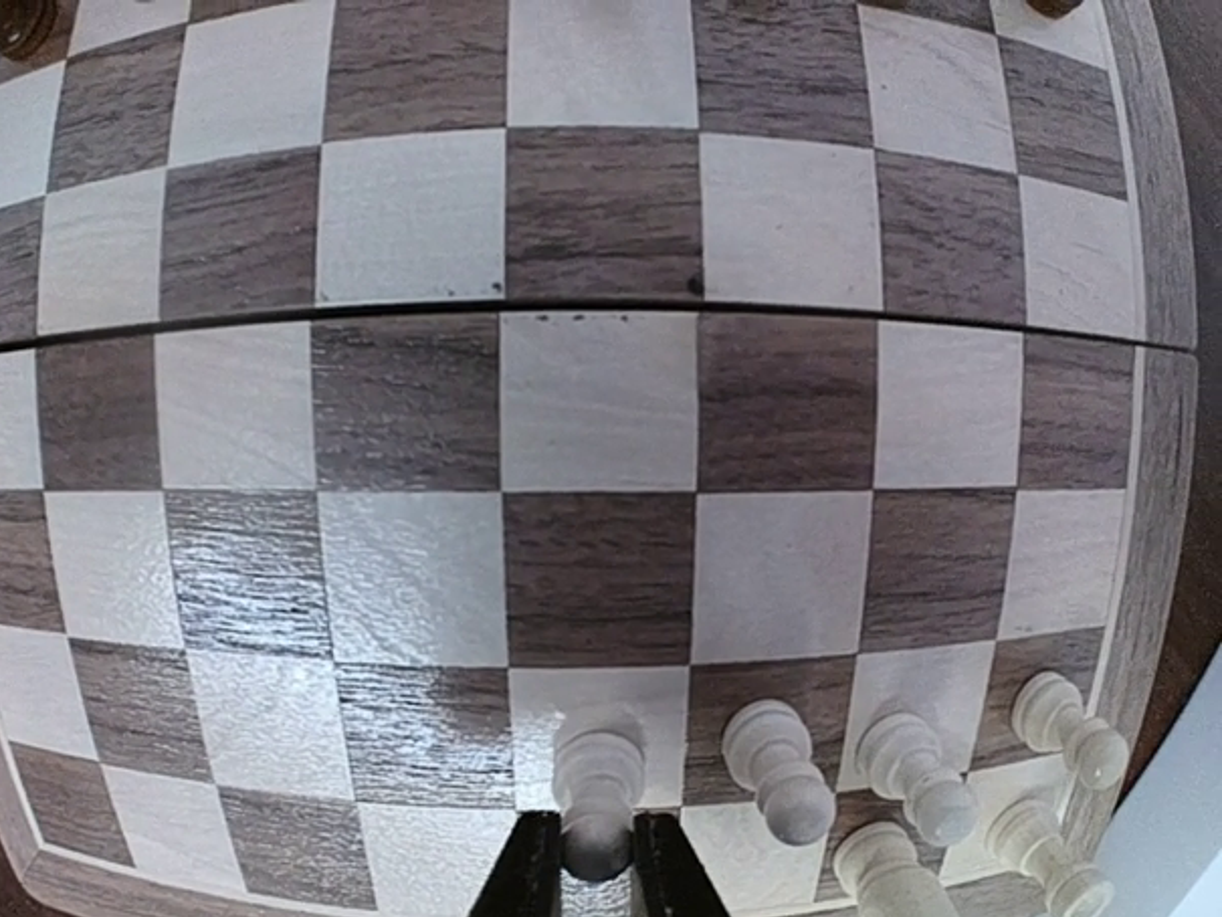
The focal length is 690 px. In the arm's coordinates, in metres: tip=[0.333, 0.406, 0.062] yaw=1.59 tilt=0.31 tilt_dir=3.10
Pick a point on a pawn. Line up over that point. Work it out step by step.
Pawn: pixel (1049, 718)
Where the gripper would land: (596, 845)
Error right in the picture ≈ 0.089 m
Error up in the picture ≈ 0.004 m
Picture right, in the arm's axes = (cos(yaw), sin(yaw)) = (cos(1.59), sin(1.59)) = (-0.019, 1.000)
Picture up, in the arm's axes = (-sin(yaw), cos(yaw)) = (-1.000, -0.019)
Move = error right * picture right + error up * picture up = 0.089 * (-0.019, 1.000) + 0.004 * (-1.000, -0.019) = (-0.006, 0.089) m
New position = tip + move = (0.333, 0.406) + (-0.006, 0.089) = (0.327, 0.495) m
Distance to move = sqrt((-0.006)^2 + 0.089^2) = 0.089 m
Lined up to begin with (within 0.02 m)? 0.089 >= 0.02, so no
